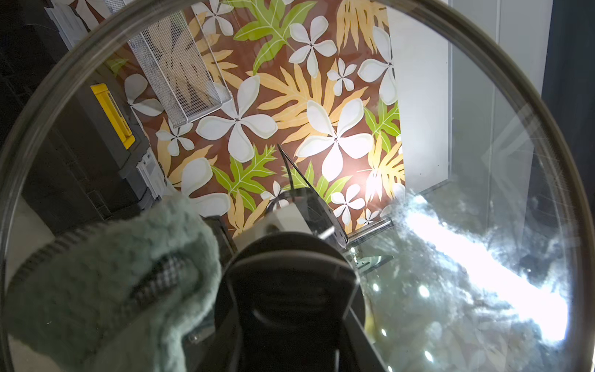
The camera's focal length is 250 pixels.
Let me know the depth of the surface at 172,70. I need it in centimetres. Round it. 60 cm.
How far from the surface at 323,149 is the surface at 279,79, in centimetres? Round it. Straight line: 24 cm.
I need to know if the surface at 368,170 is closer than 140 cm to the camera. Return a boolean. true
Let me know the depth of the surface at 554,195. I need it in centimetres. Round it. Close to 14 cm.
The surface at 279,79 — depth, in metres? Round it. Roughly 0.68 m from the viewpoint.
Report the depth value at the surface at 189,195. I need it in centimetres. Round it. 72 cm, roughly.
